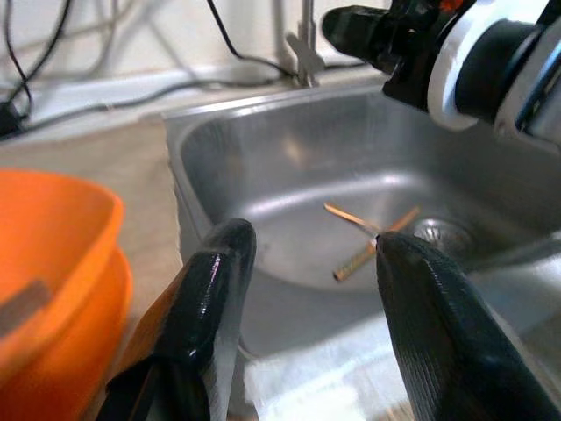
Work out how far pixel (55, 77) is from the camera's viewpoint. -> 47.2 cm
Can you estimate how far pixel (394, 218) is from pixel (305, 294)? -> 41.8 cm
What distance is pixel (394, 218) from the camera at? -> 59.4 cm
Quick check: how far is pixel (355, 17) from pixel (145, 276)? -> 21.0 cm
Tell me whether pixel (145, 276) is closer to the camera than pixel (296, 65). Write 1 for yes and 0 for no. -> 1
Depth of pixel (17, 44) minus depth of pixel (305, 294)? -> 21.4 cm
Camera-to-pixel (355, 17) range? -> 22.0 cm
